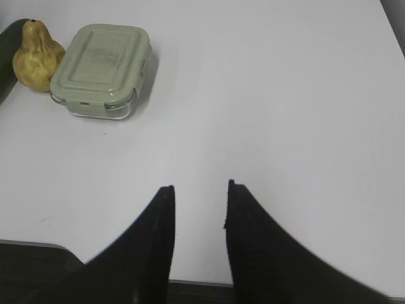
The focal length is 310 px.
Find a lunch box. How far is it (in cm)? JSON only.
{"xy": [101, 68], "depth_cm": 38.3}
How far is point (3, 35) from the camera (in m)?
0.445
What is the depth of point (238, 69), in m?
0.469
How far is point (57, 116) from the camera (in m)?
0.414
